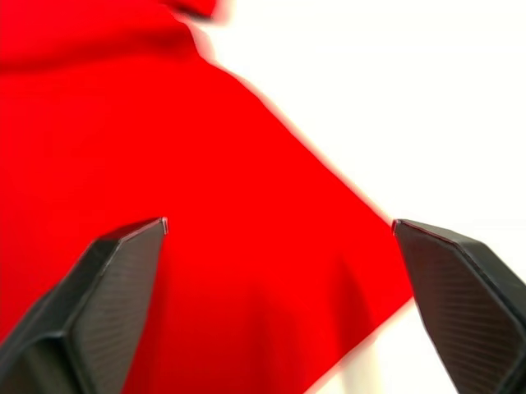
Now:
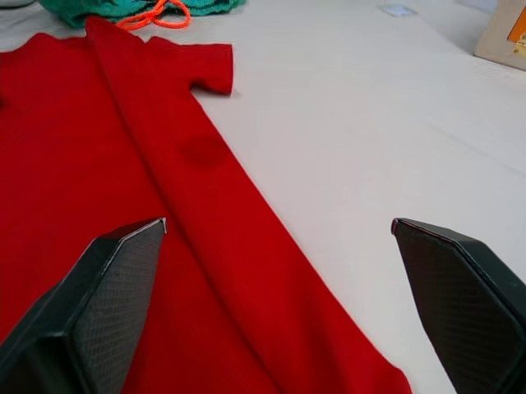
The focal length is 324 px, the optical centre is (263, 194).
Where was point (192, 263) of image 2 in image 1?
hidden
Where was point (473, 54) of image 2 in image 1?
out of view
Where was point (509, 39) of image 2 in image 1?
out of view
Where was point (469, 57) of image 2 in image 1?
out of view
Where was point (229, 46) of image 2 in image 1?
out of view
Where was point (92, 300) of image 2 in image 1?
on the gripper
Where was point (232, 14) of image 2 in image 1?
out of view
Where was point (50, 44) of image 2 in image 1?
out of view
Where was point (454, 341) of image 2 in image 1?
on the gripper
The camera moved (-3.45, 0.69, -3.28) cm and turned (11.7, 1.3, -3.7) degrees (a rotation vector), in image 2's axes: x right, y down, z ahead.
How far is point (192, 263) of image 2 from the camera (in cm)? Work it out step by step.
Match in image 1: hidden, so can't triangulate
Depth: about 16.9 cm
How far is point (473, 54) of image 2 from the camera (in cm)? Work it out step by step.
Match in image 1: out of view, so can't triangulate
Depth: about 40.7 cm
